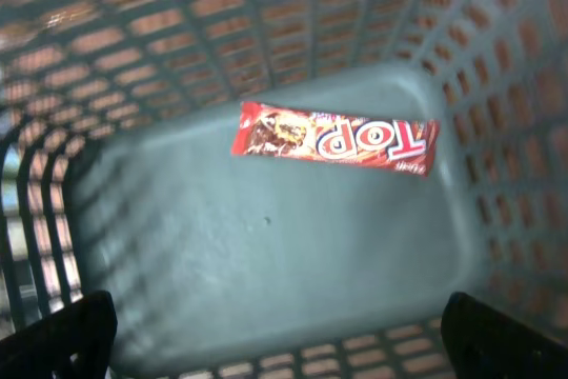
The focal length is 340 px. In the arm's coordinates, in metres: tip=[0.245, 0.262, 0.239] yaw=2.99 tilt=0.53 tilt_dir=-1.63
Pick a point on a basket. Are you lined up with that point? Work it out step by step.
Basket: at (267, 275)
Where the gripper would land: (286, 242)
Gap right in the picture ≈ -0.018 m
Gap up in the picture ≈ -0.030 m
Picture right, in the arm's axes = (cos(yaw), sin(yaw)) = (cos(2.99), sin(2.99)) = (-0.989, 0.151)
Picture up, in the arm's axes = (-sin(yaw), cos(yaw)) = (-0.151, -0.989)
Move = gap right × picture right + gap up × picture up = -0.018 × (-0.989, 0.151) + (-0.030) × (-0.151, -0.989) = (0.022, 0.027) m
Target = tip + move = (0.245, 0.262) + (0.022, 0.027) = (0.267, 0.289) m
Length of the move = √(0.022² + 0.027²) = 0.035 m
Lined up (within 0.02 m)? 0.035 ≥ 0.02, so no
